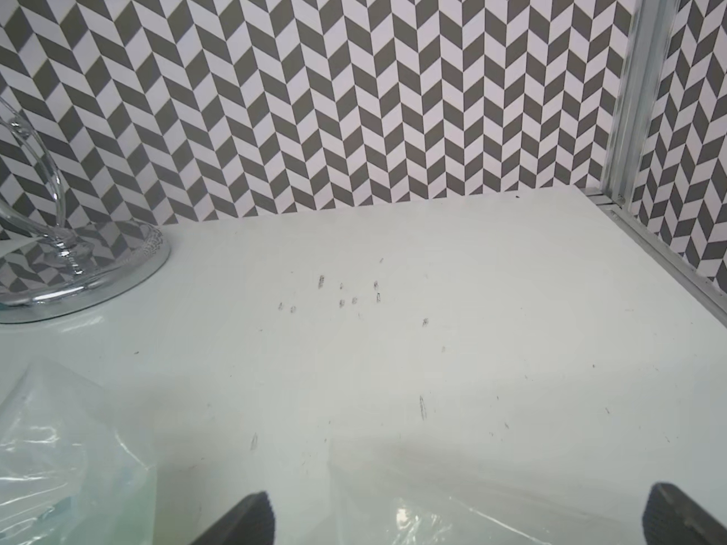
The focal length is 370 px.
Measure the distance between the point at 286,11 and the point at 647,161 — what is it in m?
0.432

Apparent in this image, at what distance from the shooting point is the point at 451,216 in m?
0.433

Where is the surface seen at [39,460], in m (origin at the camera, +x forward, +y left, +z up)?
(0.239, 0.178, -0.099)

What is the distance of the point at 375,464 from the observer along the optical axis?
7.99 inches

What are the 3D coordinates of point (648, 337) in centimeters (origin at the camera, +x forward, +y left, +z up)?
(24.8, -21.4, -4.5)

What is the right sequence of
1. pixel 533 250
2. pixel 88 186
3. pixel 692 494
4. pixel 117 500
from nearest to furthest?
pixel 692 494
pixel 117 500
pixel 533 250
pixel 88 186

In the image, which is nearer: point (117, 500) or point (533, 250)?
point (117, 500)

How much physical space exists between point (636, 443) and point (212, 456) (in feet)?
0.790

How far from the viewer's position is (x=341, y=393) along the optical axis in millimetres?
248

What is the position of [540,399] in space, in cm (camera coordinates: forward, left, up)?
(22.0, -11.3, -7.6)

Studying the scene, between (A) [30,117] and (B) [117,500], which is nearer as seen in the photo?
(B) [117,500]

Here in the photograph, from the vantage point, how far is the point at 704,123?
316 mm

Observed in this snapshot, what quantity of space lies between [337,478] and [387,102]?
1.234ft

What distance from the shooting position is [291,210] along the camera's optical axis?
510 mm

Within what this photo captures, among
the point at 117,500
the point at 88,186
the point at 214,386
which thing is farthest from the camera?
the point at 88,186

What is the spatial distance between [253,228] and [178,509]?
313mm

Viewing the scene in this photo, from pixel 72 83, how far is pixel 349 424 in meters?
0.459

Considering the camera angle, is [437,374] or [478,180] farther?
[478,180]

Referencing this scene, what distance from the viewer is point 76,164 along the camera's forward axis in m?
0.499

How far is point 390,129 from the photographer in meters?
0.455

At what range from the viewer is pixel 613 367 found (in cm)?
23.1

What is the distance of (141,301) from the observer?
0.373 meters

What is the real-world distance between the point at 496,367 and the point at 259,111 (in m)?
0.375
